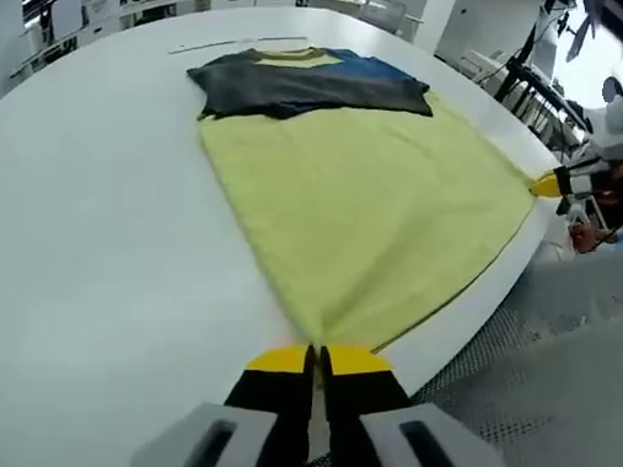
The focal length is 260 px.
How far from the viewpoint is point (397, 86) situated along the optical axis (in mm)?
327

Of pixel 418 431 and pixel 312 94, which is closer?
pixel 418 431

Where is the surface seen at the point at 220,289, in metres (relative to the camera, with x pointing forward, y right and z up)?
(0.140, -0.052, -0.032)

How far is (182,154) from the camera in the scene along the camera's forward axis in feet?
0.649

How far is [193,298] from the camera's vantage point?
5.28 inches

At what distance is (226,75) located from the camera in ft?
0.910

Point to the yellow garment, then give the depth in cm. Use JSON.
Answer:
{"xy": [364, 211], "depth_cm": 17.8}

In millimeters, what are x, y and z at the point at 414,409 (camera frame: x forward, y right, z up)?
(60, 31, -52)

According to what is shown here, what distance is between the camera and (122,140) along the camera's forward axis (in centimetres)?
20.1

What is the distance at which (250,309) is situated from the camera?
0.137 metres

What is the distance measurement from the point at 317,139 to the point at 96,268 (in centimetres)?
20.8

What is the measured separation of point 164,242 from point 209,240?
0.105 feet

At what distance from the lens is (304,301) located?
0.139 meters

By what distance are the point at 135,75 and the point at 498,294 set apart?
0.544 m

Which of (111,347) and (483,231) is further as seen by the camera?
(483,231)

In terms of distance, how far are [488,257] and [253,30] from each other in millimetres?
627

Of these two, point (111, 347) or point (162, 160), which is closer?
point (111, 347)

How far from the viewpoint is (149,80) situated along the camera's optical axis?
278 millimetres

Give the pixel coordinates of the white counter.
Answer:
(69, 242)
